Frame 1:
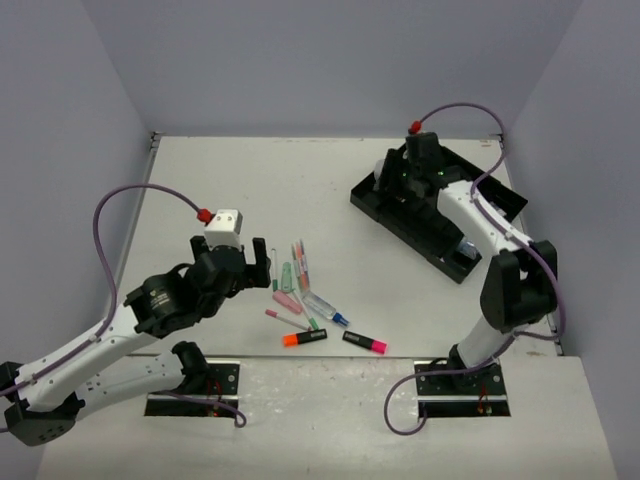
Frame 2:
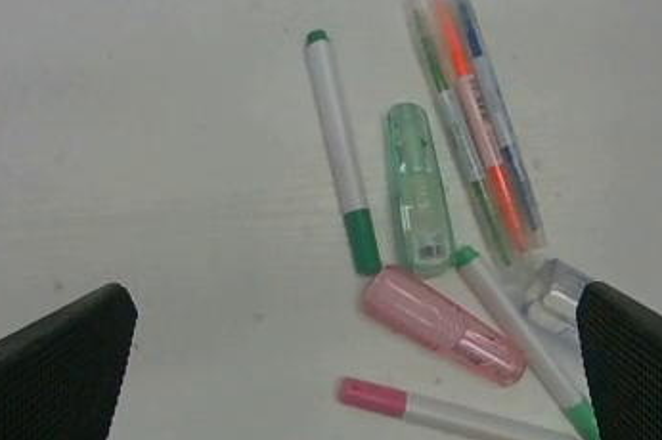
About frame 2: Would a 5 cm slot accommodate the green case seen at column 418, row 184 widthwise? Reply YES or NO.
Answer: YES
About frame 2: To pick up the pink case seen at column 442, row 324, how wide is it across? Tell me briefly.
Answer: That'd be about 2.5 cm.
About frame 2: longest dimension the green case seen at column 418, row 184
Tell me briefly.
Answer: around 8.7 cm
